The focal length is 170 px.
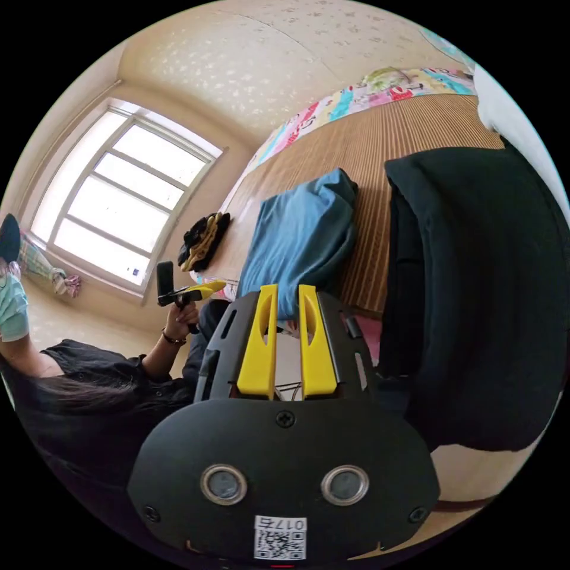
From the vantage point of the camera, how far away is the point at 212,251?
69.9 cm

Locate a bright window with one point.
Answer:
[118, 196]

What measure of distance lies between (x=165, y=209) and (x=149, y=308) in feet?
3.132

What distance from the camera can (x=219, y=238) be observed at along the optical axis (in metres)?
0.708

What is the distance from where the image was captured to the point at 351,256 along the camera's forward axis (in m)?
0.185

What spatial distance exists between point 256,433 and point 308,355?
1.56 inches

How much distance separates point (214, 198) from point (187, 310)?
150.7 cm

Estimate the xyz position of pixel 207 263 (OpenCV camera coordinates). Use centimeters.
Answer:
(-33.7, -12.6, 70.0)

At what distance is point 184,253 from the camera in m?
0.647

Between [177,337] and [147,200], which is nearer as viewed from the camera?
[177,337]

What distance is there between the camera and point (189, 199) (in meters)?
1.306

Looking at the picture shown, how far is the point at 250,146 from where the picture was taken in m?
1.499

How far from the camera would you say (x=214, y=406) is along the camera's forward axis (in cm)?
4.6

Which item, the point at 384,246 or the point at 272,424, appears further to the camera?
the point at 384,246

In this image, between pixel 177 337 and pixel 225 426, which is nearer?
pixel 225 426

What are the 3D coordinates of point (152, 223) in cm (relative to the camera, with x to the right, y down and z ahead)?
(-125.9, -65.5, 124.0)

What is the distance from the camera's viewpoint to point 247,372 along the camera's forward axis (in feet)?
0.212
